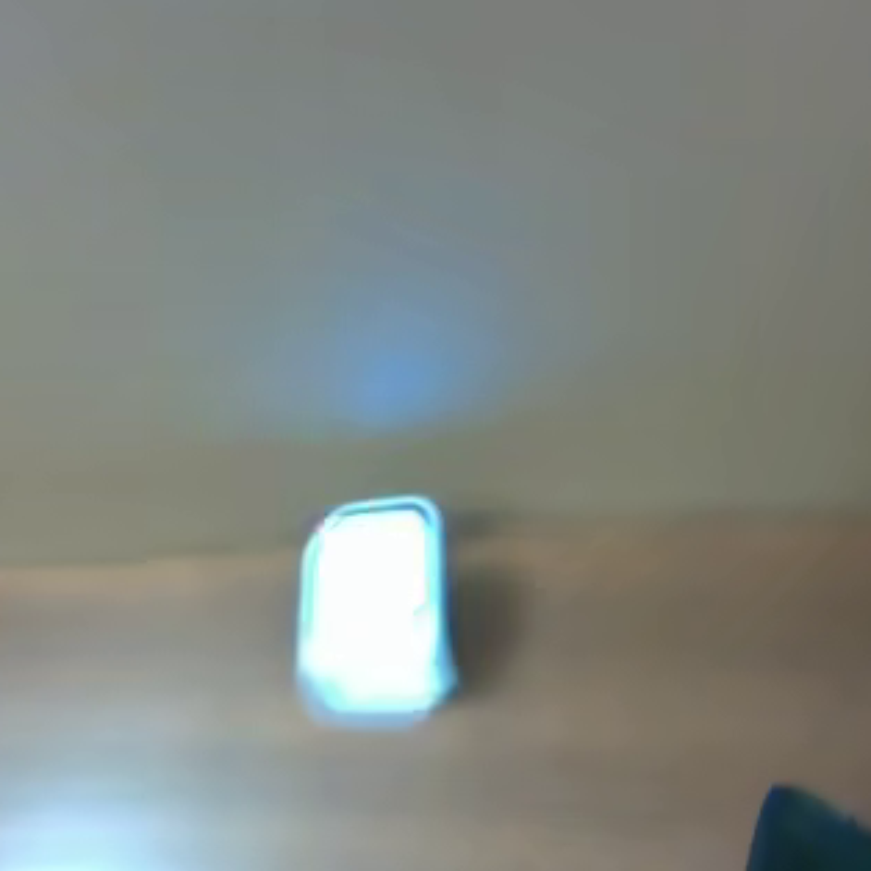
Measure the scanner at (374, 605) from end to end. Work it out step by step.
Real size ≈ 16.1 cm
Edge pixels: (374, 500), (374, 725)
Apparent size = 725 − 500 = 225 px
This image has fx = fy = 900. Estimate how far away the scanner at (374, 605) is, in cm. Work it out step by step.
Depth = focal length × real size ÷ apparent size = 900 × 16.1 ÷ 225 = 64.4 cm
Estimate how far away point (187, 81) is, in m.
0.478
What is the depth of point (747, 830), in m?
0.511
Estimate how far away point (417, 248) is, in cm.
53.6
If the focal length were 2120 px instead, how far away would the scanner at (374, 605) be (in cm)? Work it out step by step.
Depth = focal length × real size ÷ apparent size = 2120 × 16.1 ÷ 225 = 151.7 cm
